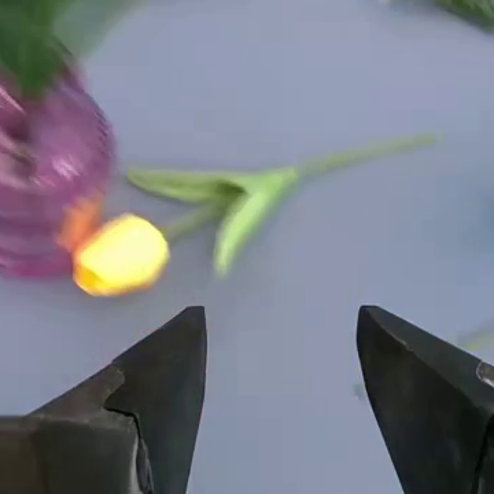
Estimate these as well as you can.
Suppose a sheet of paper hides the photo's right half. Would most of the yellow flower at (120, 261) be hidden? No
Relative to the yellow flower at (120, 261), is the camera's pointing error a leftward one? No
